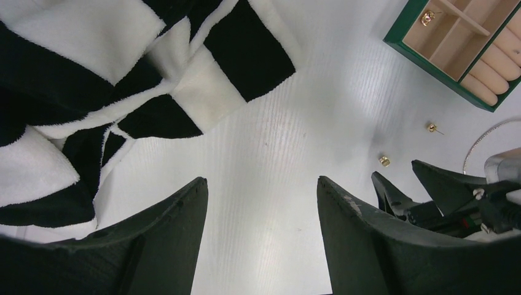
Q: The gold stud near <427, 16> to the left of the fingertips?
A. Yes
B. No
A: B. No
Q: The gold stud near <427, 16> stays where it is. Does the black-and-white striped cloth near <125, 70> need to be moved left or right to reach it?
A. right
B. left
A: A. right
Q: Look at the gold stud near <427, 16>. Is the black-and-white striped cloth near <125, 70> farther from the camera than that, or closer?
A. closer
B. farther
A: A. closer
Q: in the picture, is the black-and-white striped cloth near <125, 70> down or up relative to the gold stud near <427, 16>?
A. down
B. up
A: A. down
